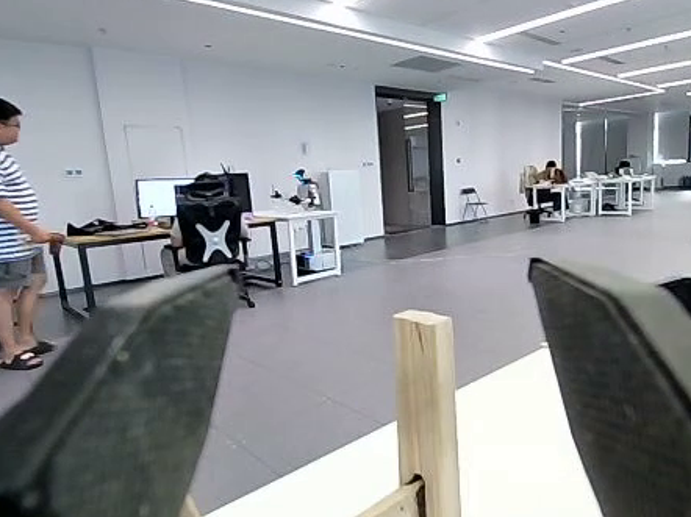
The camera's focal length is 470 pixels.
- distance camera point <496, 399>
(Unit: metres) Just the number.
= 0.611
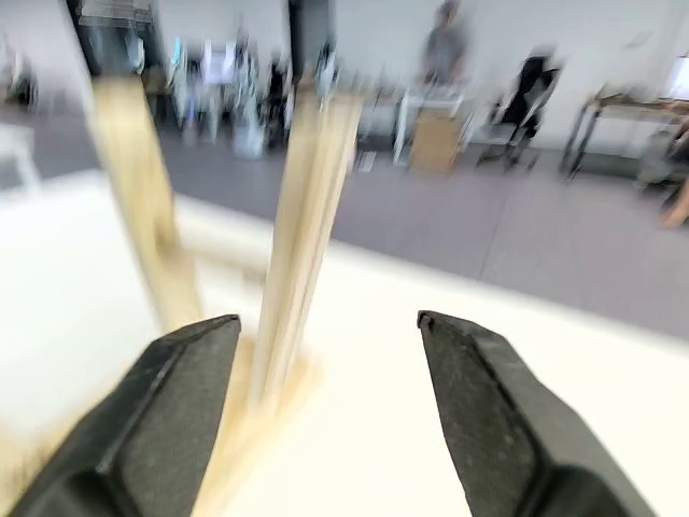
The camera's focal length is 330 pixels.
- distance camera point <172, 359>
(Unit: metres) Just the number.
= 0.067
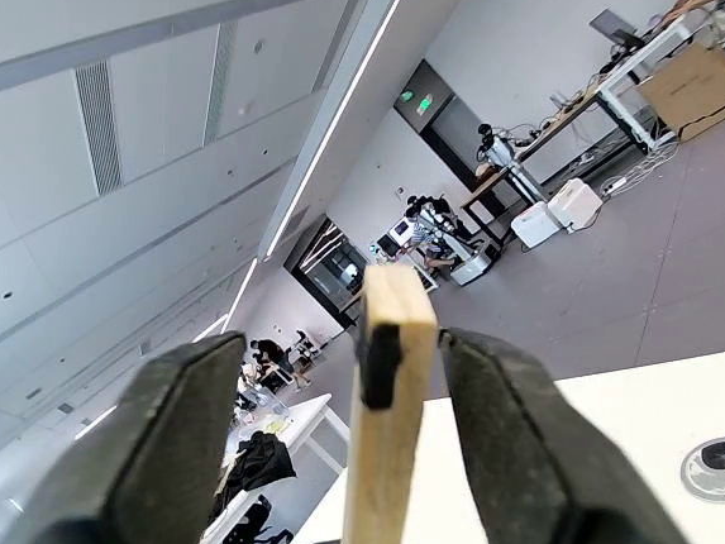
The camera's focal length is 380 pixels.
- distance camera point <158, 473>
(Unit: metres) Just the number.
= 0.059
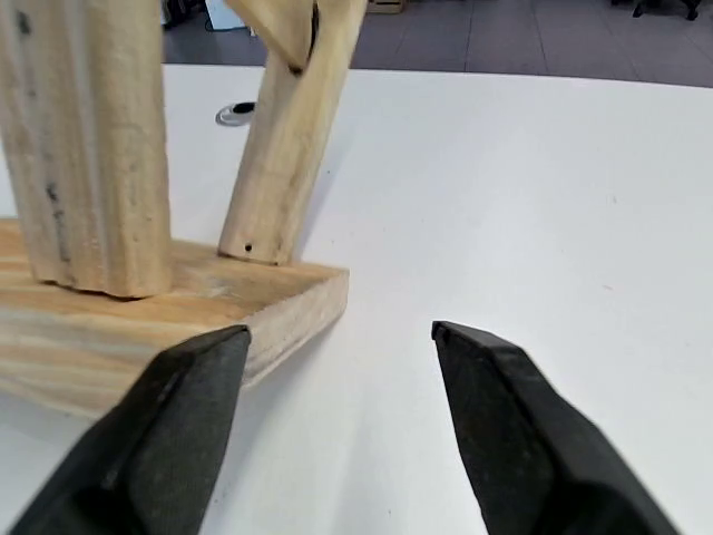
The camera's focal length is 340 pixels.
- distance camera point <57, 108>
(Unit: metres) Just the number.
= 0.107
